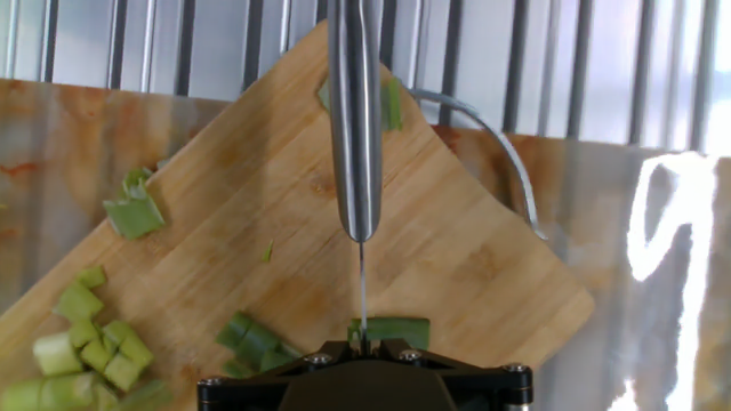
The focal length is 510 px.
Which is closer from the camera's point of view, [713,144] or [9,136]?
[9,136]

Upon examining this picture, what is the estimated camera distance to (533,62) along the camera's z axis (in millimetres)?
322

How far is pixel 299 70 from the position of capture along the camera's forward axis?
0.298 metres

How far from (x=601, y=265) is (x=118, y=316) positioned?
0.292m

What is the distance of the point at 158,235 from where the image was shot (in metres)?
0.297

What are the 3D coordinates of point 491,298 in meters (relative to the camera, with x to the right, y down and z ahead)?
(0.073, 0.051, 0.308)

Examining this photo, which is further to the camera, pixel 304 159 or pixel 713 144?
pixel 713 144

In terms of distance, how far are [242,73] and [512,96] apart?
6.55 inches

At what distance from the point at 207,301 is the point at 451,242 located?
14.7 cm

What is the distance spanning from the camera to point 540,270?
30.9 cm

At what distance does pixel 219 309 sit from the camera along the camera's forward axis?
0.985 feet

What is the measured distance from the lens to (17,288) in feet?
1.008

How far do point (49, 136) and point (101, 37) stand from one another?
67mm

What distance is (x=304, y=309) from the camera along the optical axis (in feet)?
0.990

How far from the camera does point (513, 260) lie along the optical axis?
0.309 m

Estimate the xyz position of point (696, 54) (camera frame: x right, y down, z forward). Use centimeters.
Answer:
(20.6, -10.0, 32.5)

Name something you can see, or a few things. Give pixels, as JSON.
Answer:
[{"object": "knife", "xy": [355, 136]}]
